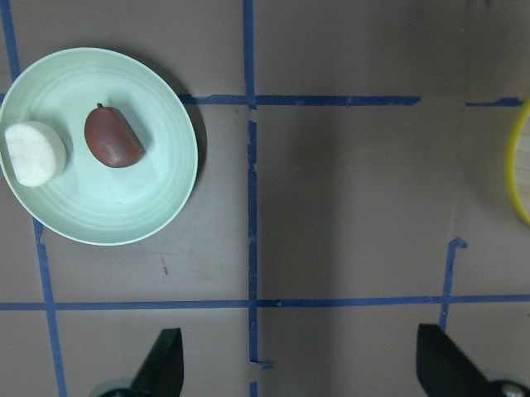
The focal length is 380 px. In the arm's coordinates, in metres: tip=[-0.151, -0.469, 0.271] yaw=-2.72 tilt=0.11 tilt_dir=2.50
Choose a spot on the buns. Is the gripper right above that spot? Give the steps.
Buns: at (35, 153)
Going straight down, the gripper lands at: (266, 199)
Offset right in the picture ≈ -0.228 m
Offset up in the picture ≈ 0.064 m
Picture right, in the arm's axes = (cos(yaw), sin(yaw)) = (cos(-2.72), sin(-2.72)) = (-0.912, -0.409)
Picture up, in the arm's axes = (-sin(yaw), cos(yaw)) = (0.409, -0.912)
Move = offset right × picture right + offset up × picture up = -0.228 × (-0.912, -0.409) + 0.064 × (0.409, -0.912) = (0.234, 0.035) m
Goal = tip + move = (-0.151, -0.469) + (0.234, 0.035) = (0.083, -0.434) m
Length of the move = √(0.234² + 0.035²) = 0.237 m
Lined up (within 0.02 m)? 0.237 ≥ 0.02, so no
